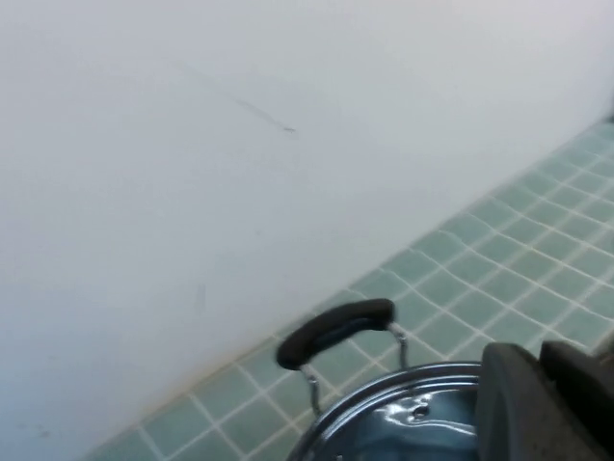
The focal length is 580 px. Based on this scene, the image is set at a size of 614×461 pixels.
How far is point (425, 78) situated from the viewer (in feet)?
2.03

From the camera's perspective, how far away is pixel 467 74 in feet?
2.19

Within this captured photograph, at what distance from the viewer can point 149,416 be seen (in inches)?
21.09

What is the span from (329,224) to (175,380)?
0.21 meters

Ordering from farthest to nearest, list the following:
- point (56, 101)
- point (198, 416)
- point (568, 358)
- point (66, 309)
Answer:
point (198, 416)
point (66, 309)
point (56, 101)
point (568, 358)

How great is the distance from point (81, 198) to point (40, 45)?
10.4 cm

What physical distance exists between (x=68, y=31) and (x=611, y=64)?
2.738ft

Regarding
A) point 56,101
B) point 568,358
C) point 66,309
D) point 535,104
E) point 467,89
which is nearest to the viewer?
point 568,358

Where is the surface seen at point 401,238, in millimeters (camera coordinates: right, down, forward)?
(114, 10, 701)

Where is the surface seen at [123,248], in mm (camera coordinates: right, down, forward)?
(-141, 14, 448)

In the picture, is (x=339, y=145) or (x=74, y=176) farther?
(x=339, y=145)

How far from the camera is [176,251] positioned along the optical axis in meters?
0.48

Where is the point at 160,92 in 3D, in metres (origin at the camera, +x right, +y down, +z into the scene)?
(-0.105, -0.100, 0.421)

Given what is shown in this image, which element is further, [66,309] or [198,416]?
[198,416]

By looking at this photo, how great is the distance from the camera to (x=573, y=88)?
2.809 feet

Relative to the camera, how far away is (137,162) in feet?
1.41

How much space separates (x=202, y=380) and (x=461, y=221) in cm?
40.1

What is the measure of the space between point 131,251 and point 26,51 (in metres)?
0.16

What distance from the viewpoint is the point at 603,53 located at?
0.88 m

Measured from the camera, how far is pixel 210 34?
432mm

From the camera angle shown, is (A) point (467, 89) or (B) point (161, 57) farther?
(A) point (467, 89)

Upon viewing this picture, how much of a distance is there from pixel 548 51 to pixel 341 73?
0.38 m

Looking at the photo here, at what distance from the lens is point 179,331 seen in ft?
1.70
